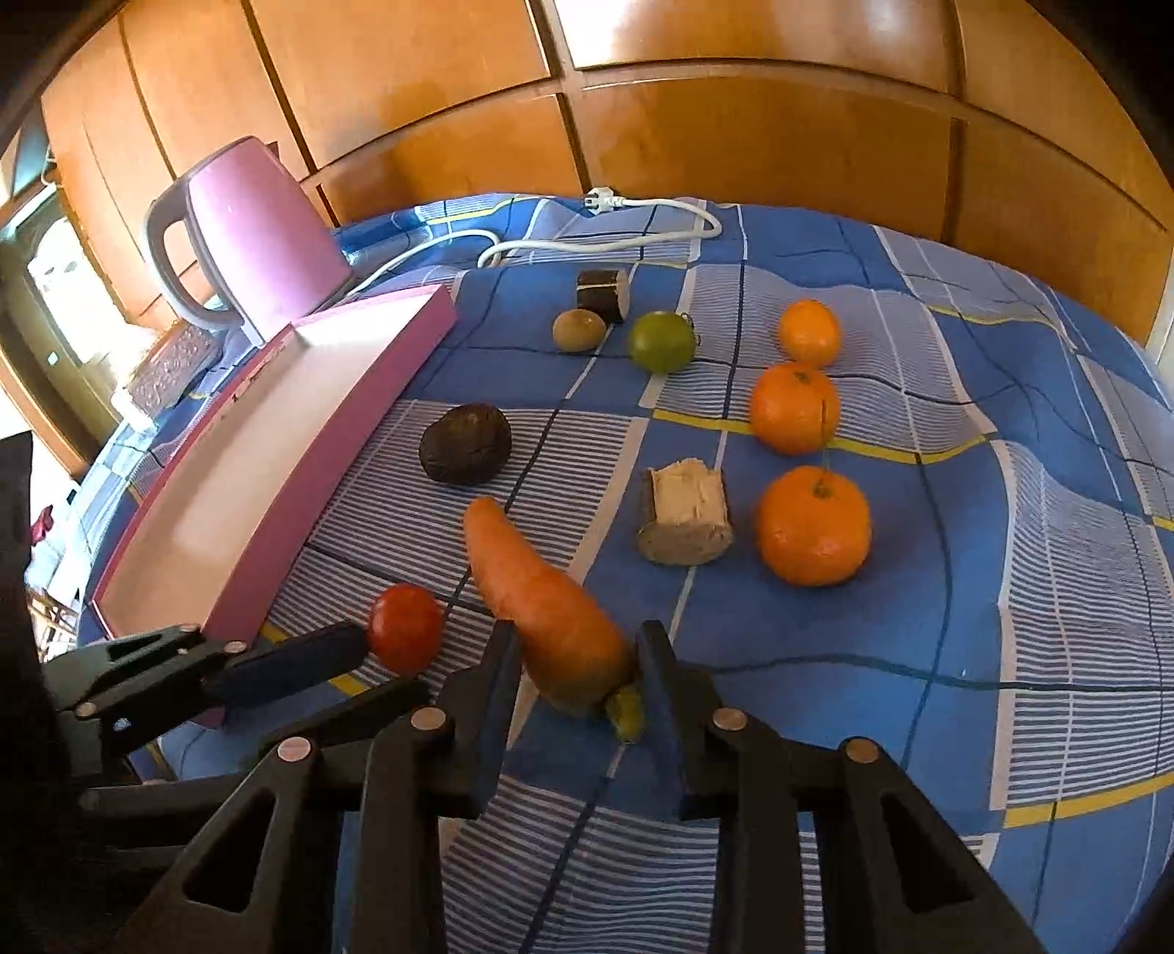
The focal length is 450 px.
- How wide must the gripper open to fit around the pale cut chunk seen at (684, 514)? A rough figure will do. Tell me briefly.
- Roughly 26 mm.
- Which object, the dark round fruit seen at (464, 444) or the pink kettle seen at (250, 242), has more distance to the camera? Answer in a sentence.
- The pink kettle is further away.
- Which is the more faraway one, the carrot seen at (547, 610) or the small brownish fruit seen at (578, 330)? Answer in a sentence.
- The small brownish fruit is farther.
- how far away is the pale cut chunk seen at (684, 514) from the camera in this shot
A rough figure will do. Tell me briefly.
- 133 mm.
